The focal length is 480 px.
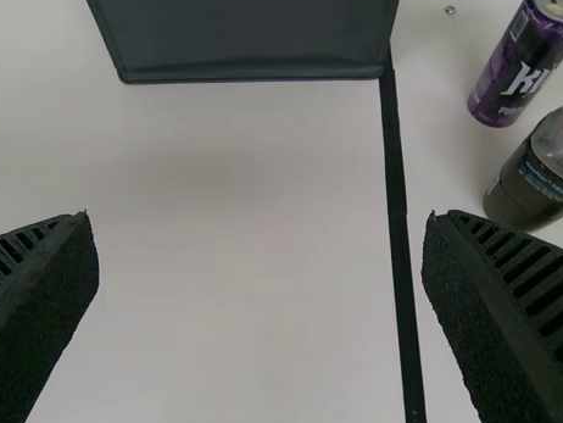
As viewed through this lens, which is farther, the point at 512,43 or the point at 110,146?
the point at 110,146

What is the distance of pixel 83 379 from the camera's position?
41.1cm

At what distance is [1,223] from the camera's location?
18.39 inches

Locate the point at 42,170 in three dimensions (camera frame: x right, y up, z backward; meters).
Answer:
(-0.243, 0.042, -0.489)

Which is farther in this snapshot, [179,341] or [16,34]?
[16,34]

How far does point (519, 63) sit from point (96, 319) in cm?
44.1

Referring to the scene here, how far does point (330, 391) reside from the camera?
40.5cm

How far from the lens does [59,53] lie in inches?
21.55

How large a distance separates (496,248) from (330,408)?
13.38 inches

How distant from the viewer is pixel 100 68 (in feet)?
1.767

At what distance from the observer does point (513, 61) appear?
1.378 feet

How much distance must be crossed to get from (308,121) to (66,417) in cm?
35.2

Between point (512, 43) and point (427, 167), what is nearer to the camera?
point (512, 43)

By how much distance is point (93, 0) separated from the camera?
0.428m

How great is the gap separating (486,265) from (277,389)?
0.347m

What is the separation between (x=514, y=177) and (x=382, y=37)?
0.193 meters

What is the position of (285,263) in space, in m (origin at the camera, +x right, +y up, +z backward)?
(0.004, -0.048, -0.448)

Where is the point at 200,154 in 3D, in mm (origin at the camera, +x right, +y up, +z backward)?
(-83, 59, -495)

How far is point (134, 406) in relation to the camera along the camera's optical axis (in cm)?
40.2

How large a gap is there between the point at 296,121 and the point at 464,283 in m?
0.433

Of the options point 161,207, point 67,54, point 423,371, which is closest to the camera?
point 423,371

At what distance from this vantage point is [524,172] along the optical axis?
0.381 m

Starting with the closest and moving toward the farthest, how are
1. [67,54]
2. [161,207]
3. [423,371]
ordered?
[423,371]
[161,207]
[67,54]
